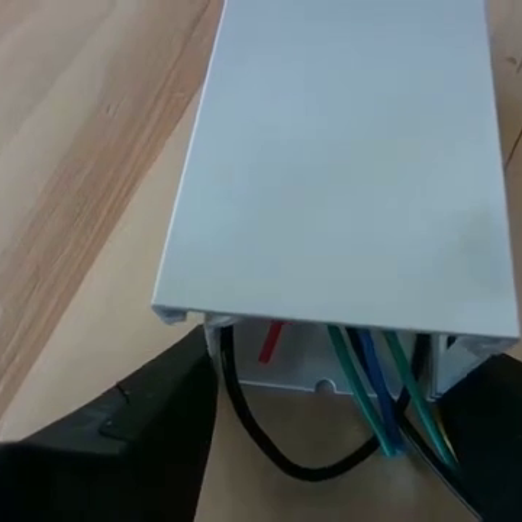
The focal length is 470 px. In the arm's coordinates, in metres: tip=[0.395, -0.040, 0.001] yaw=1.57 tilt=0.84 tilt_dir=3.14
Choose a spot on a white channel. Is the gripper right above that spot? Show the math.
White channel: at (341, 173)
Where the gripper would land: (328, 347)
Offset right in the picture ≈ -0.001 m
Offset up in the picture ≈ 0.017 m
Picture right, in the arm's axes = (cos(yaw), sin(yaw)) = (cos(1.57), sin(1.57)) = (0.001, 1.000)
Picture up, in the arm's axes = (-sin(yaw), cos(yaw)) = (-1.000, 0.001)
Move = offset right · picture right + offset up · picture up = -0.001 · (0.001, 1.000) + 0.017 · (-1.000, 0.001) = (-0.017, -0.001) m
Goal = tip + move = (0.395, -0.040) + (-0.017, -0.001) = (0.378, -0.041) m
Length of the move = √((-0.017)² + (-0.001)²) = 0.017 m
Lined up (within 0.02 m)? 0.017 < 0.02, so yes
